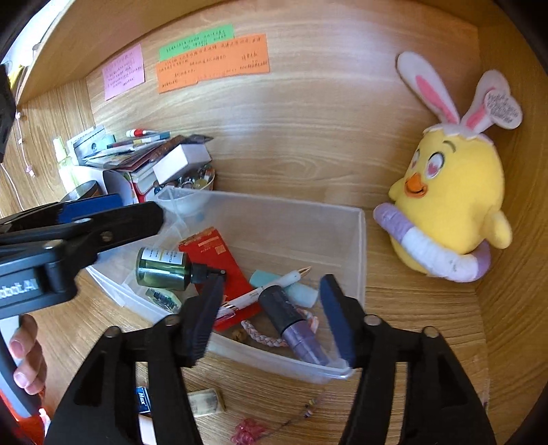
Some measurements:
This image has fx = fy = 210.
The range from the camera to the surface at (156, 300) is 0.194 m.
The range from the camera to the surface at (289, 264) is 0.251 m.
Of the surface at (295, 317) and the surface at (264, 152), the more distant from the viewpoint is the surface at (264, 152).
